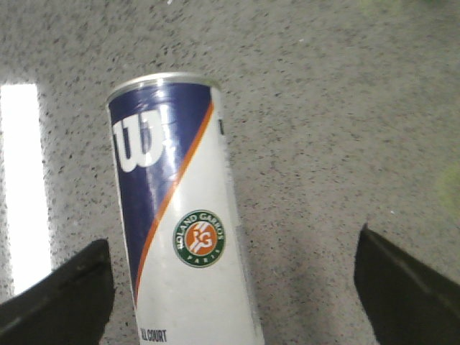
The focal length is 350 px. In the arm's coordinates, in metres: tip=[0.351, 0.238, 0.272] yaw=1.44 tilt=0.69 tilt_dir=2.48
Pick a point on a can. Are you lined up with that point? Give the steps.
Can: pixel (192, 296)
Where the gripper would land, going straight down: (181, 256)
Error right in the image ~ 0.006 m
Error up in the image ~ -0.020 m
Image right, in the arm's axes = (cos(yaw), sin(yaw)) = (cos(1.44), sin(1.44)) = (0.130, 0.991)
Image up, in the arm's axes = (-sin(yaw), cos(yaw)) = (-0.991, 0.130)
Move = error right * image right + error up * image up = 0.006 * (0.130, 0.991) + (-0.020) * (-0.991, 0.130) = (0.021, 0.003) m
Target = tip + move = (0.351, 0.238) + (0.021, 0.003) = (0.372, 0.241) m
Distance to move = sqrt(0.021**2 + 0.003**2) = 0.021 m
Lined up (within 0.02 m)? 0.021 >= 0.02, so no
